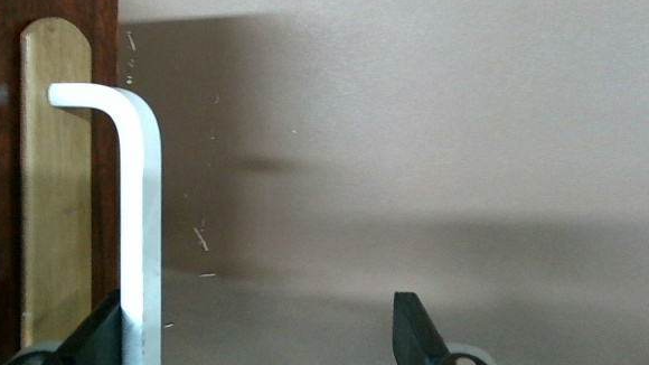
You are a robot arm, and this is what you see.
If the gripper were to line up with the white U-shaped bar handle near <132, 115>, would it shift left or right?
Left

